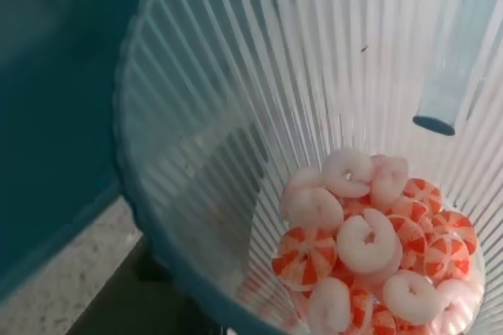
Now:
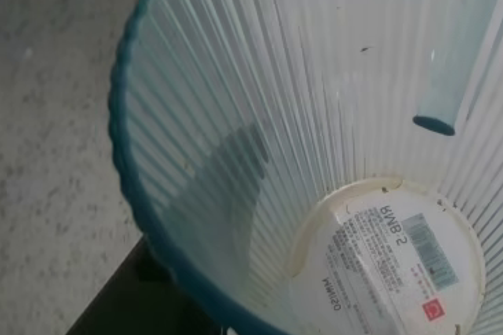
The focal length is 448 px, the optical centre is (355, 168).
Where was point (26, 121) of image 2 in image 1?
hidden
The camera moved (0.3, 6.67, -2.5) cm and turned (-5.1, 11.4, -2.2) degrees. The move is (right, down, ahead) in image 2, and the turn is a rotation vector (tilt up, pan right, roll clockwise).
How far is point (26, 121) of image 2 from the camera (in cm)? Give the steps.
Match in image 1: hidden, so can't triangulate
Depth ≈ 20.8 cm
